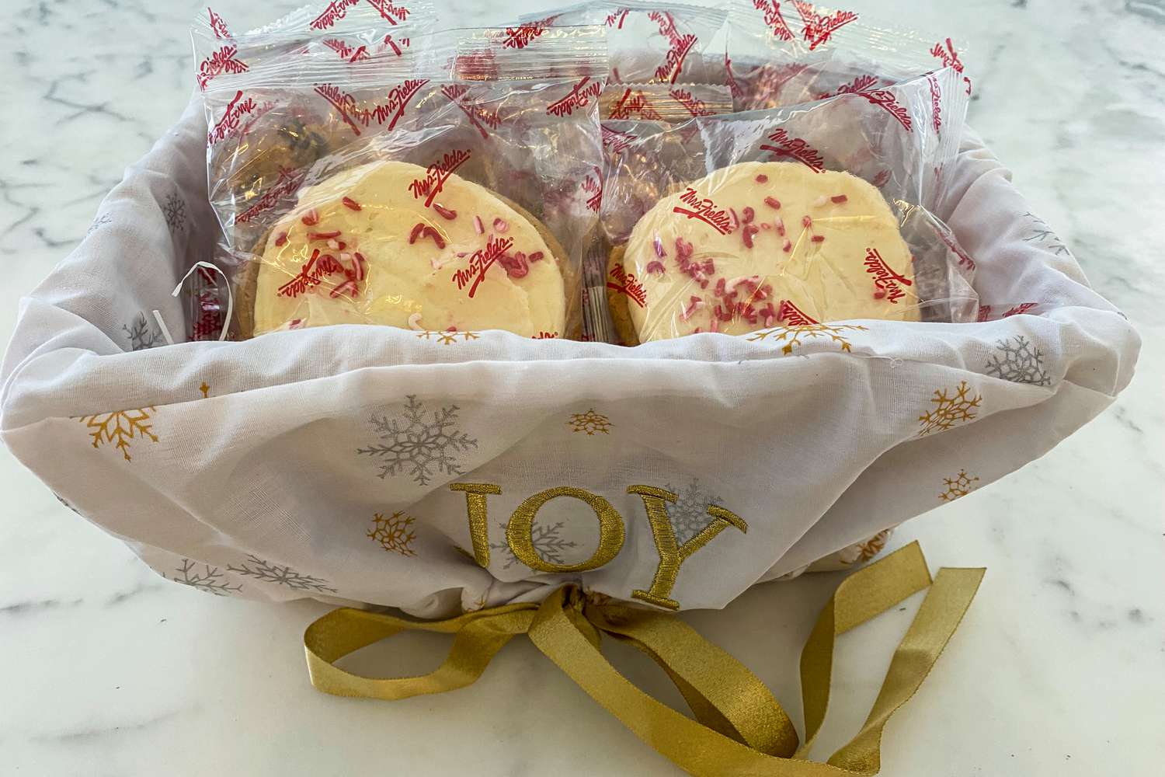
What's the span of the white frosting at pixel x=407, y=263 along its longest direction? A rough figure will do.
about 3 inches

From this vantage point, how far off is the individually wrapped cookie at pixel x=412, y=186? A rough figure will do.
about 13 inches

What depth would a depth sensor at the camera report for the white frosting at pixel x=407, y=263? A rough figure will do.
about 12 inches

